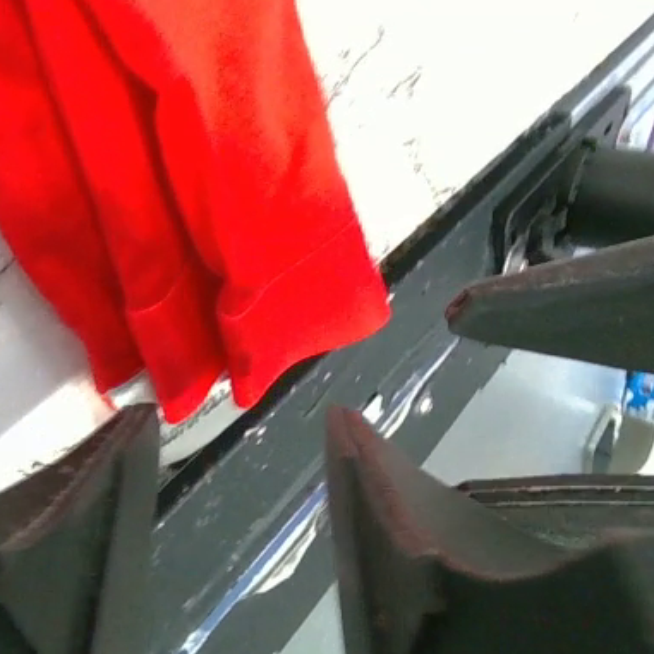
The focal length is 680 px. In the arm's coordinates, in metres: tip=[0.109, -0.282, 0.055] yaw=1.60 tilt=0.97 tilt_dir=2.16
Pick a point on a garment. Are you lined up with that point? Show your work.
Garment: at (112, 66)
Going straight down, the gripper lands at: (170, 390)
Error right in the picture ≈ -0.010 m
Error up in the picture ≈ 0.073 m
Picture right, in the arm's axes = (cos(yaw), sin(yaw)) = (cos(1.60), sin(1.60)) = (-0.029, 1.000)
Picture up, in the arm's axes = (-sin(yaw), cos(yaw)) = (-1.000, -0.029)
Move = error right · picture right + error up · picture up = -0.010 · (-0.029, 1.000) + 0.073 · (-1.000, -0.029) = (-0.073, -0.012) m
New position = tip + move = (0.109, -0.282) + (-0.073, -0.012) = (0.036, -0.294) m
Distance to move = √((-0.073)² + (-0.012)²) = 0.074 m
Lined up (within 0.02 m)? 0.074 ≥ 0.02, so no
